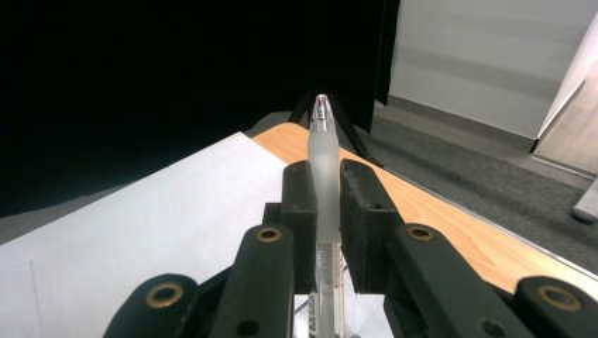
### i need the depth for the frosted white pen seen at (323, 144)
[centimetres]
9.6 cm

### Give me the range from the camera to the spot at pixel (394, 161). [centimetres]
143.8 cm

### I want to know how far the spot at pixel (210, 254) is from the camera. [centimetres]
31.3 cm

